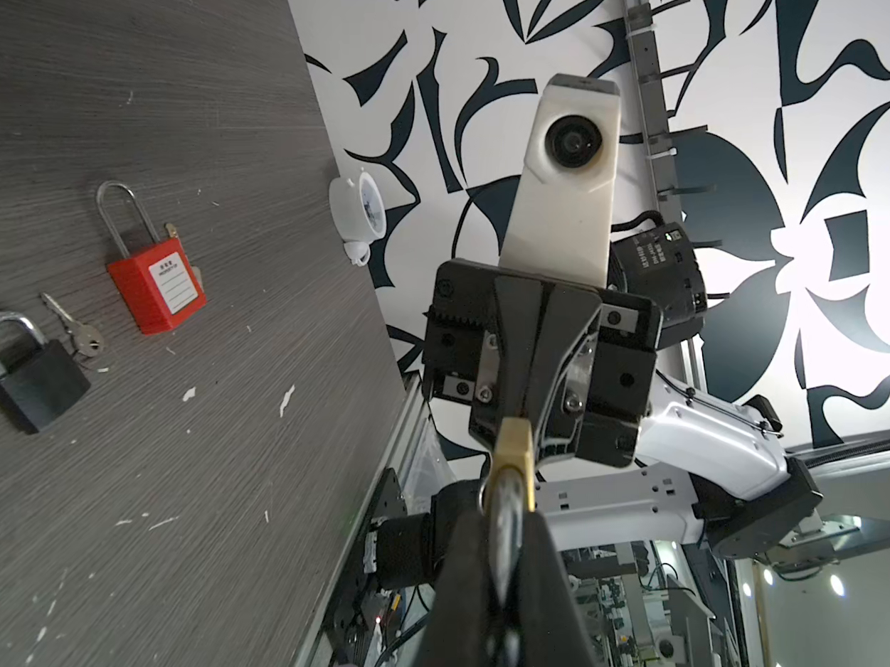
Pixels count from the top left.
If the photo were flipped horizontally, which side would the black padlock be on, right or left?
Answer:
right
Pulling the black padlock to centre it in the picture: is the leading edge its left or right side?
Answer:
right
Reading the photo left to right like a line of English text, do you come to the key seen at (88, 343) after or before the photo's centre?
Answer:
before
